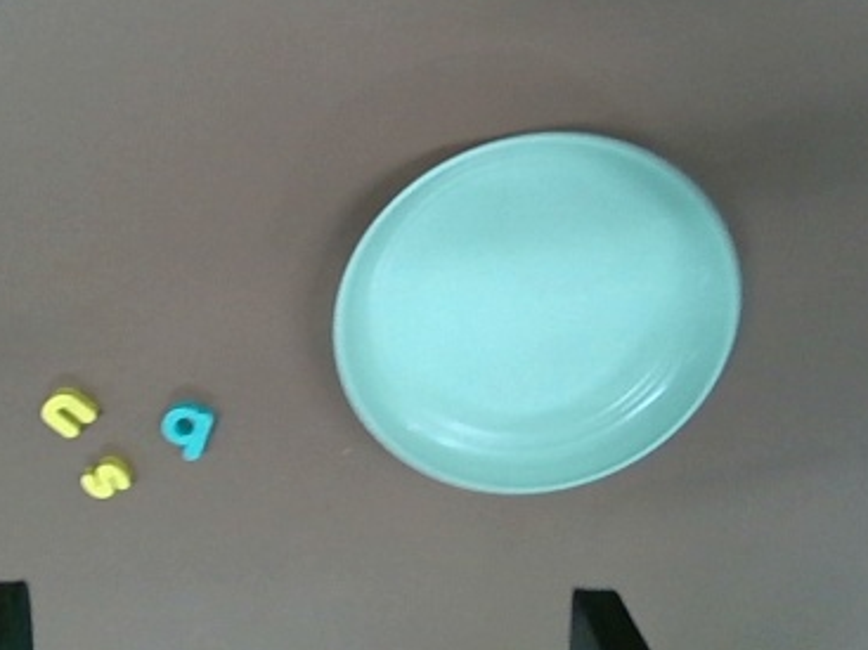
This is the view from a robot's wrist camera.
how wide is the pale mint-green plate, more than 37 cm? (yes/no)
no
